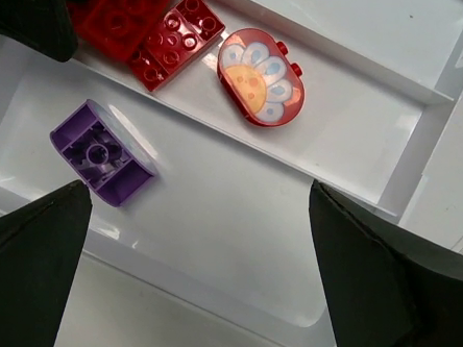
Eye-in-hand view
distance from fingertips to the white three-compartment plastic tray at (374,7)?
The fingertips are 20.4 cm from the white three-compartment plastic tray at (374,7).
what is distance of the purple lego at (92,140) to the camera
24.1 cm.
Should you shift left or right to be lined up with the purple lego at (92,140)?
Confirmed: left.
